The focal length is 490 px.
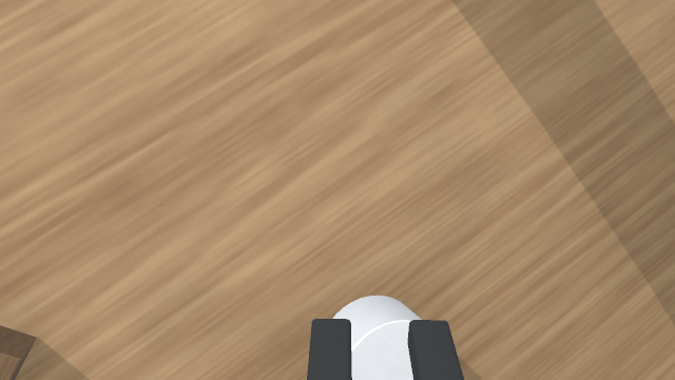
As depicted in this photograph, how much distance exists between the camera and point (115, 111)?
0.731ft

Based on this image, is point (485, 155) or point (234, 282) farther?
point (485, 155)

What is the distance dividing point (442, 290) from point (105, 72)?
0.688 ft

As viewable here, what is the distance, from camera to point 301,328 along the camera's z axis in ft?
0.865

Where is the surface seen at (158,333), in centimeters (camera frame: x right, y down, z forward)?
(-8.8, 7.0, 24.2)

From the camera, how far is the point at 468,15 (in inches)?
10.52

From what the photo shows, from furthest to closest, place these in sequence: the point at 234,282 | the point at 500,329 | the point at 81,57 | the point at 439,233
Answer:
the point at 500,329
the point at 439,233
the point at 234,282
the point at 81,57

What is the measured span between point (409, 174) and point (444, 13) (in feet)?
0.290

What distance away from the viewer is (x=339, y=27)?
0.247m

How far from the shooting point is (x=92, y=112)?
8.66 inches

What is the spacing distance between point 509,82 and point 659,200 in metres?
0.141

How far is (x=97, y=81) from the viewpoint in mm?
219

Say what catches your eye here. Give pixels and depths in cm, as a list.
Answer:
- cylinder [379,338]: 23.7 cm

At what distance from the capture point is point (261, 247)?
25.1cm

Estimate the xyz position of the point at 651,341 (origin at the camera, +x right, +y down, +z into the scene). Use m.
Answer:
(0.218, 0.105, 0.341)

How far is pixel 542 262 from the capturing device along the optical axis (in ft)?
0.999

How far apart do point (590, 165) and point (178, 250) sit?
0.248 metres

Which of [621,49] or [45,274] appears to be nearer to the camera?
[45,274]
